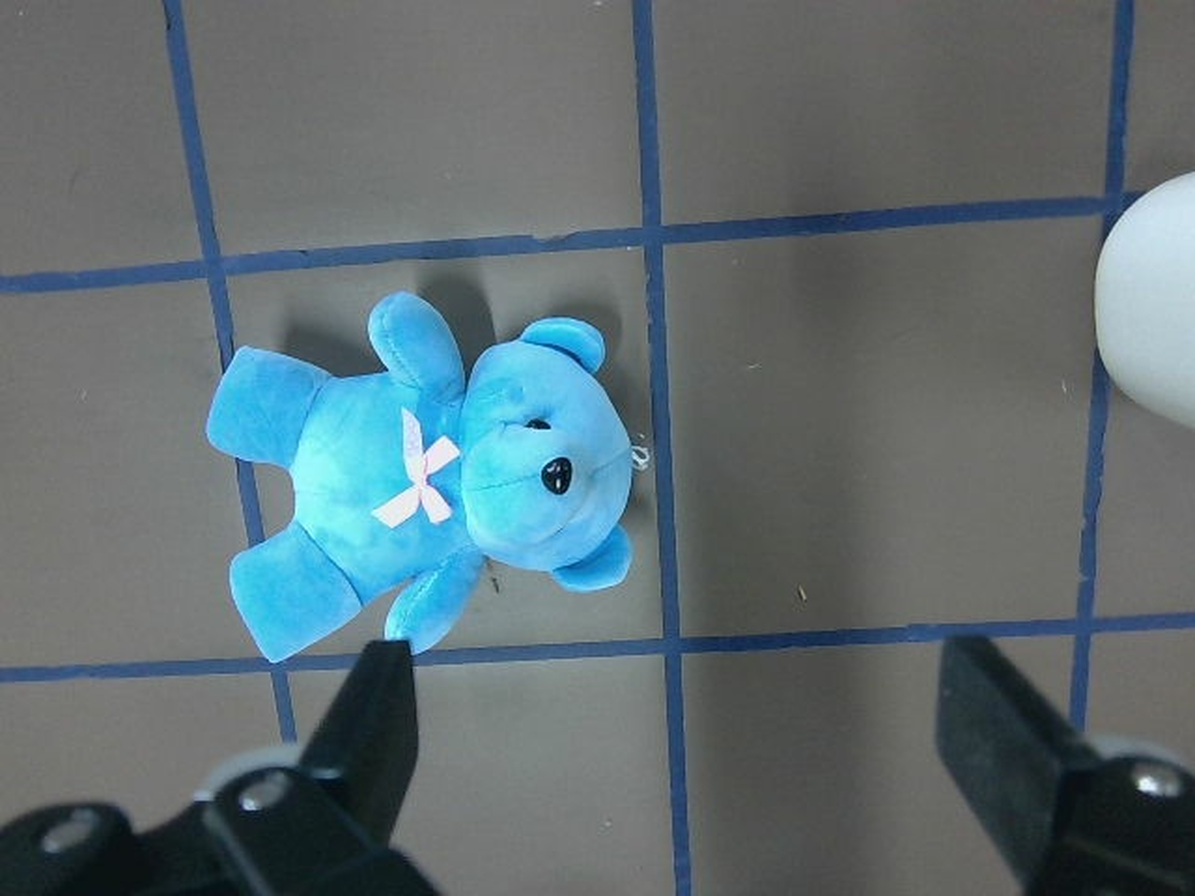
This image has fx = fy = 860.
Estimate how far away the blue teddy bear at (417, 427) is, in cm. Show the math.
Actual span ~ 16.7 cm
Edge pixels: (397, 293), (448, 629)
Span in pixels = sqrt((448 - 397)**2 + (629 - 293)**2) = 340 px
Distance = focal length * actual span / span in pixels = 860 * 16.7 / 340 = 42.2 cm
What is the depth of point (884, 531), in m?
0.48
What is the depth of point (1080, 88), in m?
0.44
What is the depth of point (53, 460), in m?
0.49
